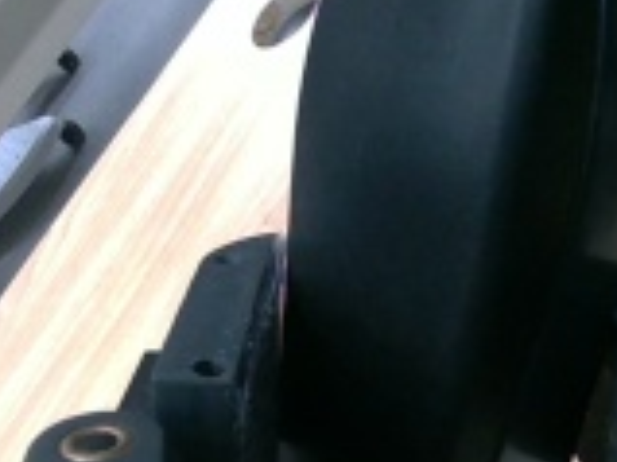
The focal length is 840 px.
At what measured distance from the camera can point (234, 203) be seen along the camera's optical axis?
0.413 metres

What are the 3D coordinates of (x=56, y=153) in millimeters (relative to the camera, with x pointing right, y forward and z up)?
(-562, 1898, 173)

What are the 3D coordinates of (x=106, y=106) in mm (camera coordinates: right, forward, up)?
(-455, 1921, 280)

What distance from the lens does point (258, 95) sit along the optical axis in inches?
17.71

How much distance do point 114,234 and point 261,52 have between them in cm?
13.0

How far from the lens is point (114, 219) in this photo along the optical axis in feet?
1.559

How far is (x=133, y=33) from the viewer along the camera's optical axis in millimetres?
2029

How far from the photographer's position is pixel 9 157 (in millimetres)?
1851

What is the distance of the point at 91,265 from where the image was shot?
465mm

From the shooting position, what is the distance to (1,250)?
73.97 inches

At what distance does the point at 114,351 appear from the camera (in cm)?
41.2

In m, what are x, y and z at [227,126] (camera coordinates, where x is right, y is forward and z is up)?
(-0.043, 0.452, 0.056)

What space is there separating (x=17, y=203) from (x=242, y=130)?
5.337 ft

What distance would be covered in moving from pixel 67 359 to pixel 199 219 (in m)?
0.100

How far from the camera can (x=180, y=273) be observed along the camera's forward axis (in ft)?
1.347
